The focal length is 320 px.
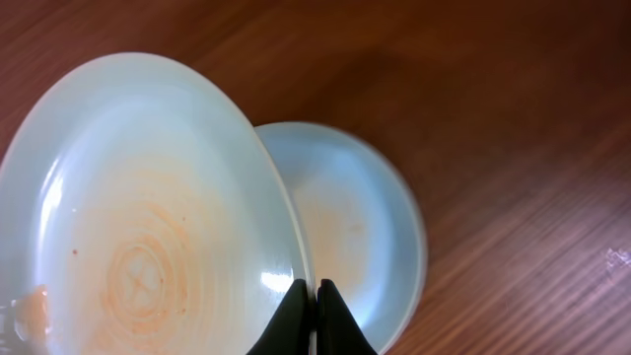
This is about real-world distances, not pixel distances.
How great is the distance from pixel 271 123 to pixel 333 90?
5.8cm

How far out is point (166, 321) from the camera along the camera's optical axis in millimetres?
110

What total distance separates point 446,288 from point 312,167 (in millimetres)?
136

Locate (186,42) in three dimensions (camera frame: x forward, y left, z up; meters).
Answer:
(0.279, 0.110, 0.117)

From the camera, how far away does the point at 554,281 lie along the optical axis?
23.2cm

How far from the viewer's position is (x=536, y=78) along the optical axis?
25.1 centimetres

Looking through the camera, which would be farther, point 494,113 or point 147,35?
point 147,35

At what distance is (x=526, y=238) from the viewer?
0.778ft

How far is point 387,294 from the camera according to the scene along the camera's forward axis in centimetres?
23.8

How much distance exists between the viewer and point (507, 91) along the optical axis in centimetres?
25.2

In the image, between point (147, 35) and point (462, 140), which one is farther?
point (147, 35)

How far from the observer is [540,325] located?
0.751 ft

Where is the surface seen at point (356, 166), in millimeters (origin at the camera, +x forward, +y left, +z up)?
(248, -34, 8)

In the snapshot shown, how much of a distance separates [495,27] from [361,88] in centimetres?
12.1

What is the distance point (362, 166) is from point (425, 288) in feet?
0.338

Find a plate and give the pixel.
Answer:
[138,227]

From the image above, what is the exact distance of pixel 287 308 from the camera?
0.239ft

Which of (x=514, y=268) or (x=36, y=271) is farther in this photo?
(x=514, y=268)
